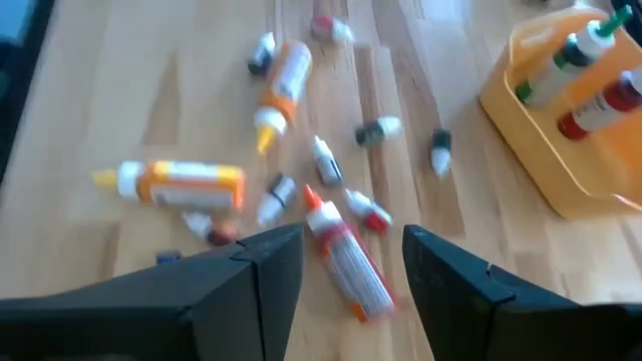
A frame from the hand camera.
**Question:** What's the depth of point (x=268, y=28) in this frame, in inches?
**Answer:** 14.5

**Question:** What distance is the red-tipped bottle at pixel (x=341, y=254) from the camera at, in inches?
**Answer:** 10.1

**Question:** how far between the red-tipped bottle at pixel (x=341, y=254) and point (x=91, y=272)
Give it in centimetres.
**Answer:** 19.8

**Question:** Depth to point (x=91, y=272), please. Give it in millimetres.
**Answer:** 254

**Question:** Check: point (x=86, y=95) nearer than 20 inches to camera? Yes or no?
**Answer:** yes

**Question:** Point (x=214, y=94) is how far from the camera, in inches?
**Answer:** 12.9

